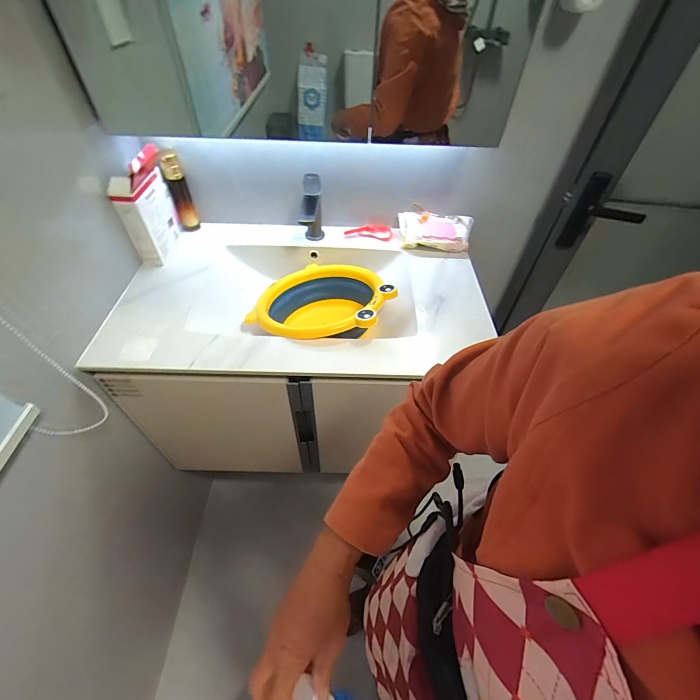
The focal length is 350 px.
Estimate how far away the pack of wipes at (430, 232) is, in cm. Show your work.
Endpoints: (399, 227), (470, 234)
True span ≈ 18.3 cm
Apparent span = √((470 - 399)² + (234 - 227)²) = 71 px
Depth = focal length × true span / apparent span = 350 × 18.3 / 71 = 90.2 cm
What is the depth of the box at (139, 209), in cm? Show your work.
Endpoints: (121, 176), (161, 265)
True span ≈ 22.6 cm
Apparent span = √((161 - 121)² + (265 - 176)²) = 98 px
Depth = focal length × true span / apparent span = 350 × 22.6 / 98 = 80.7 cm
